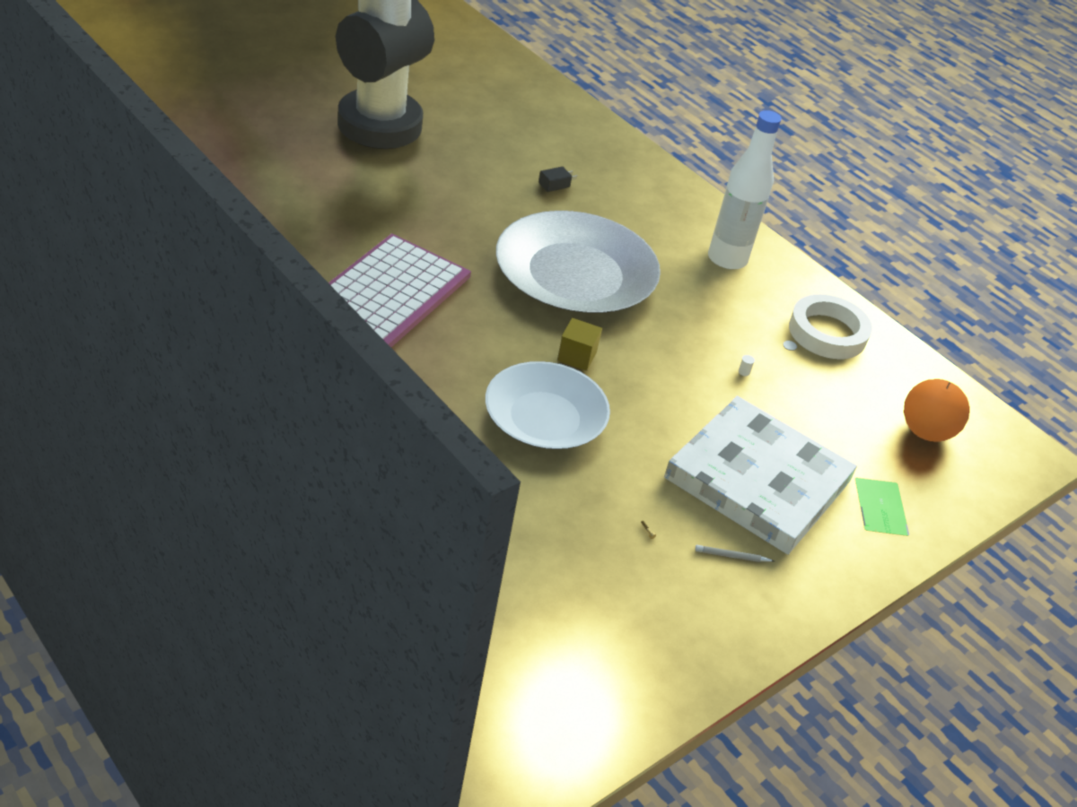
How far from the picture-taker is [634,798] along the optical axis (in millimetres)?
1960

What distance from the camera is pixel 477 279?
1.721m

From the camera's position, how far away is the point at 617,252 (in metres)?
1.797

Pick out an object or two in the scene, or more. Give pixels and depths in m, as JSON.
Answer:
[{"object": "block", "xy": [579, 344], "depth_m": 1.593}, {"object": "box", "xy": [761, 473], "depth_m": 1.481}]

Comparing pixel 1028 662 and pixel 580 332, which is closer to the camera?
pixel 580 332

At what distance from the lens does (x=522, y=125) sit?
202.8 cm

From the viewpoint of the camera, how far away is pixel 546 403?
1554 mm

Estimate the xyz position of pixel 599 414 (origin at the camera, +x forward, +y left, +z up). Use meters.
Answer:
(1.532, -0.074, -0.013)

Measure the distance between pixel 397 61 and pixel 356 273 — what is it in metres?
0.362

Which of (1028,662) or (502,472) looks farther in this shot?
(1028,662)

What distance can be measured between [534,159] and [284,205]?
40.4 centimetres

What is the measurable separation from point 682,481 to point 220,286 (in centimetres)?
72.6

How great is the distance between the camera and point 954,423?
1.563 meters

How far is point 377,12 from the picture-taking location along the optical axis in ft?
5.905

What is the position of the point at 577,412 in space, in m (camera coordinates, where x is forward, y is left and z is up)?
(1.551, -0.047, -0.010)

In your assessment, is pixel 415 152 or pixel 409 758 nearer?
pixel 409 758

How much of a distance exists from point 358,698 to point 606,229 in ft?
3.292

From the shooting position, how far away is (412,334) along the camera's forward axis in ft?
5.314
